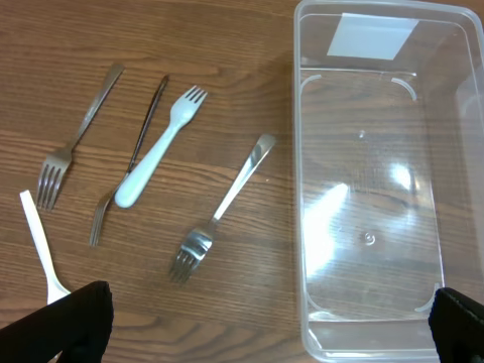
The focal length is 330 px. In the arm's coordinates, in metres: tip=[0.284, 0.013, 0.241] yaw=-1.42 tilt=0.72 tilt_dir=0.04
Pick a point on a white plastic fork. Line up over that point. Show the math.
White plastic fork: pixel (156, 146)
Where the gripper would land: (249, 277)
Offset right in the image ≈ -0.105 m
Offset up in the image ≈ 0.137 m
Image right, in the arm's axes = (cos(yaw), sin(yaw)) = (cos(-1.42), sin(-1.42)) = (0.150, -0.989)
Image up, in the arm's axes = (-sin(yaw), cos(yaw)) = (0.989, 0.150)
Move = offset right × image right + offset up × image up = -0.105 × (0.150, -0.989) + 0.137 × (0.989, 0.150) = (0.120, 0.124) m
Goal = tip + move = (0.284, 0.013) + (0.120, 0.124) = (0.404, 0.137) m
Distance to move = √(0.120² + 0.124²) = 0.173 m
Lined up before moving (within 0.02 m)? 0.173 ≥ 0.02, so no
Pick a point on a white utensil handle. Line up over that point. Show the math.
White utensil handle: pixel (38, 242)
Where the gripper would land: (249, 277)
Offset right in the image ≈ -0.211 m
Offset up in the image ≈ 0.032 m
Image right, in the arm's axes = (cos(yaw), sin(yaw)) = (cos(-1.42), sin(-1.42)) = (0.150, -0.989)
Image up, in the arm's axes = (-sin(yaw), cos(yaw)) = (0.989, 0.150)
Move = offset right × image right + offset up × image up = -0.211 × (0.150, -0.989) + 0.032 × (0.989, 0.150) = (0.000, 0.213) m
Goal = tip + move = (0.284, 0.013) + (0.000, 0.213) = (0.284, 0.226) m
Distance to move = √(0.000² + 0.213²) = 0.213 m
Lined up before moving (within 0.02 m)? 0.213 ≥ 0.02, so no
